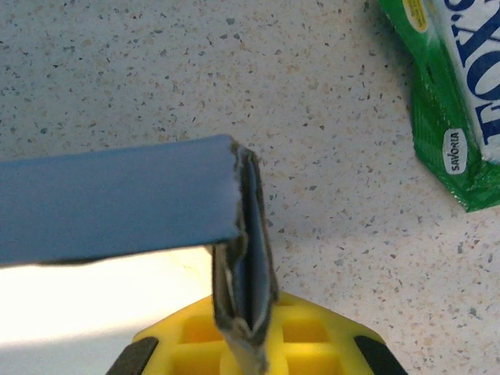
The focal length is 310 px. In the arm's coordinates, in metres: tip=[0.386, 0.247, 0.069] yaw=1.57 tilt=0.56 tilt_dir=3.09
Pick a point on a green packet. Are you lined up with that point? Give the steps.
Green packet: at (450, 37)
Spot straight below the gripper: (251, 272)
Offset right in the image ≈ 0.094 m
Offset up in the image ≈ 0.110 m
Image right, in the arm's axes = (cos(yaw), sin(yaw)) = (cos(1.57), sin(1.57)) = (0.001, 1.000)
Image up, in the arm's axes = (-sin(yaw), cos(yaw)) = (-1.000, 0.001)
Move = offset right × image right + offset up × image up = 0.094 × (0.001, 1.000) + 0.110 × (-1.000, 0.001) = (-0.110, 0.094) m
Goal = tip + move = (0.386, 0.247) + (-0.110, 0.094) = (0.276, 0.341) m
Length of the move = √((-0.110)² + 0.094²) = 0.145 m
Lined up (within 0.02 m)? 0.145 ≥ 0.02, so no
